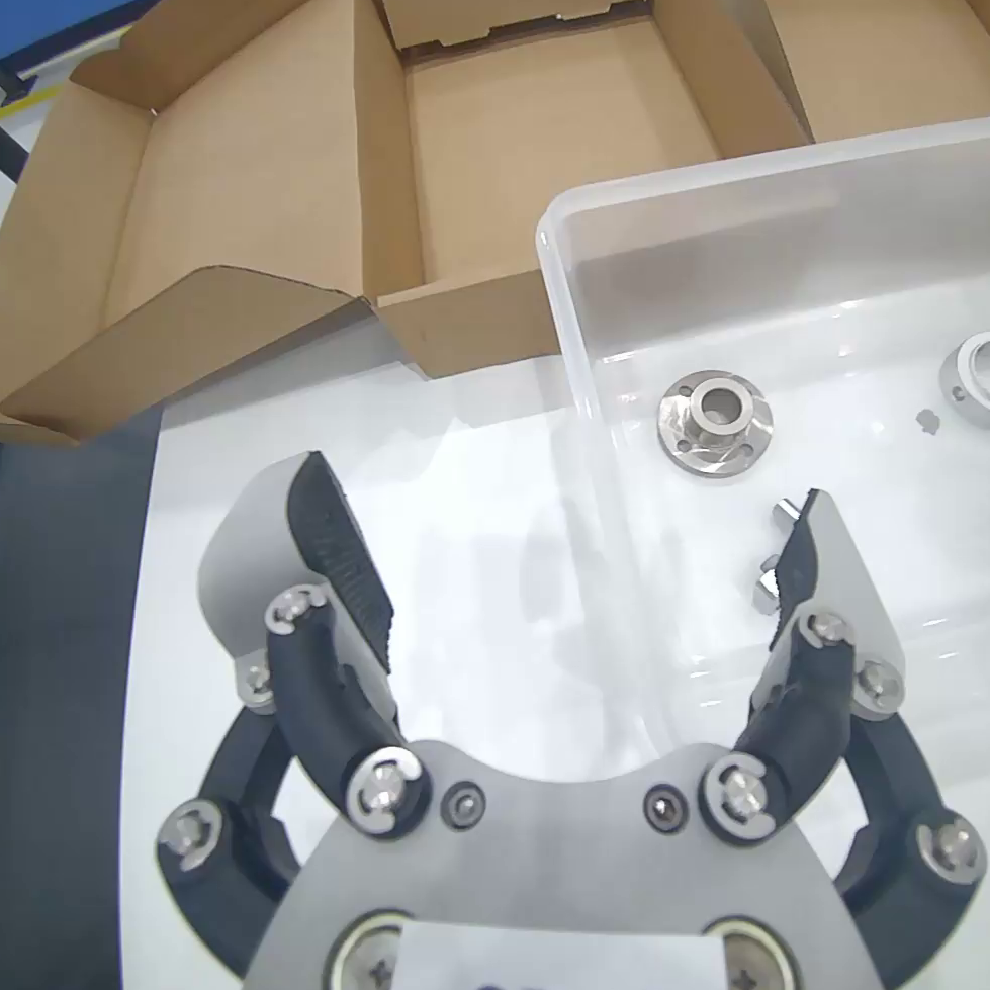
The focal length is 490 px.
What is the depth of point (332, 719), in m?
0.070
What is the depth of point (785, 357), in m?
0.251
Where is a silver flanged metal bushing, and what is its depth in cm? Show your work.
Pixel: (713, 422)
Endpoints: (657, 423), (773, 423)
Size in the image = 773 - 657 = 116 px
Physical size ≈ 5.5 cm
Distance = focal length * physical size / size in the image = 490 * 5.5 / 116 = 23.2 cm
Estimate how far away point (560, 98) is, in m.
0.326
